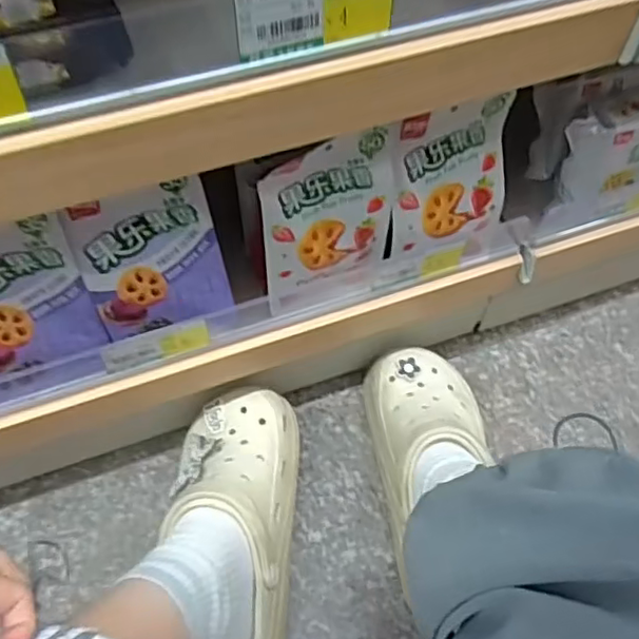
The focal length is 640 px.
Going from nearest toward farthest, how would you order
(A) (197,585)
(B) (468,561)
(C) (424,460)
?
(B) (468,561), (A) (197,585), (C) (424,460)

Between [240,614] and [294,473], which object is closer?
[240,614]

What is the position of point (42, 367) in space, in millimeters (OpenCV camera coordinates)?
(-204, 35, 466)

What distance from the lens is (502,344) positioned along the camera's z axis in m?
0.710

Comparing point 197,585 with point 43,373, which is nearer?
point 197,585

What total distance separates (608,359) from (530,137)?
0.268 meters

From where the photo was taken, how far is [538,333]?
720mm

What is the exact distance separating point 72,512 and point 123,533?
54 millimetres

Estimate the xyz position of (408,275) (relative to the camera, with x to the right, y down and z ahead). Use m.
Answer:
(0.072, -0.035, 0.527)

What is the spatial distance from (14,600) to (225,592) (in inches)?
6.19

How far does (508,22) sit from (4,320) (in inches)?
14.19

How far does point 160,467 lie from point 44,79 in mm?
412

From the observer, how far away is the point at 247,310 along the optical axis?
51.0 cm

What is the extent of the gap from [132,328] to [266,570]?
8.34 inches

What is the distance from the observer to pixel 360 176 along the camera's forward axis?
45.0 cm

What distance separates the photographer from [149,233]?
0.435m

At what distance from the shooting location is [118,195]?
1.333 ft

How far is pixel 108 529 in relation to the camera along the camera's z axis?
57.9 centimetres

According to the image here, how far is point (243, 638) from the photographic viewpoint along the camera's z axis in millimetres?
465

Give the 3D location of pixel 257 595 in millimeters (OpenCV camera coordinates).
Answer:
(-47, 211, 485)

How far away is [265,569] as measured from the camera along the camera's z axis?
48.8 cm

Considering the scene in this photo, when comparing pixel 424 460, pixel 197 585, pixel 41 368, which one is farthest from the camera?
pixel 424 460

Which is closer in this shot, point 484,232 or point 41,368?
point 41,368
